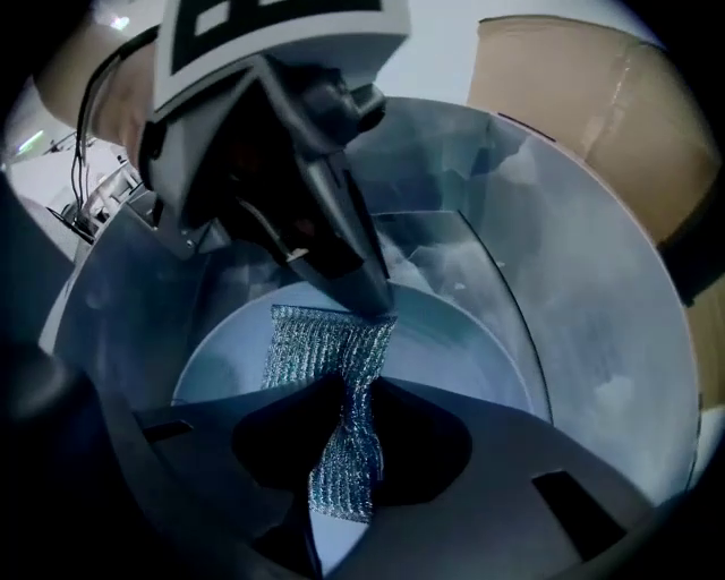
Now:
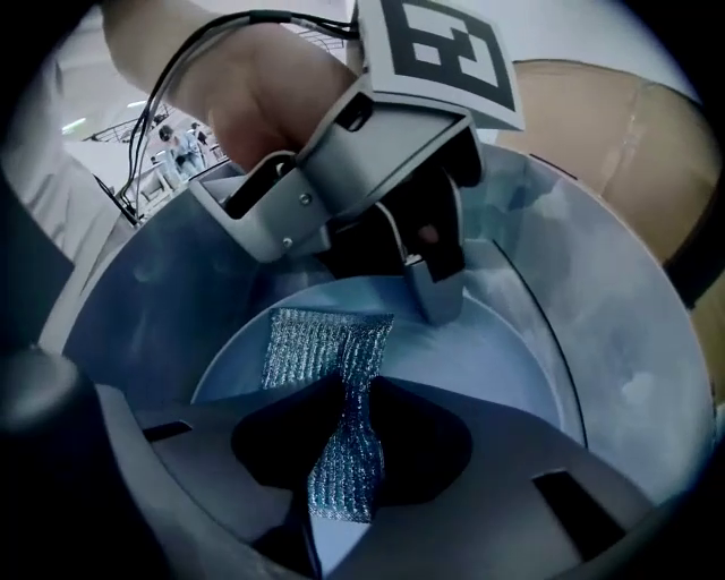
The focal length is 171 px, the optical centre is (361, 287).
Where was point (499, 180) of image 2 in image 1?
[457, 142]
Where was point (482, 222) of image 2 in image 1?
[443, 190]
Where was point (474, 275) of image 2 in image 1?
[428, 251]
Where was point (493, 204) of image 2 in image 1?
[453, 169]
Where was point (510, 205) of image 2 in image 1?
[473, 170]
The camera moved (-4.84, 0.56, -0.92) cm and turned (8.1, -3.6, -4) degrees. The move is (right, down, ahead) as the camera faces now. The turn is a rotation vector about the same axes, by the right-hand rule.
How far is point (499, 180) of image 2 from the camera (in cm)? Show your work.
In image 1: (457, 142)
Lens distortion: too large to triangulate
Estimated depth ≈ 15.1 cm
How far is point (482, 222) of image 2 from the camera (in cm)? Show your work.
In image 1: (443, 190)
Lens distortion: too large to triangulate
Estimated depth ≈ 19.9 cm
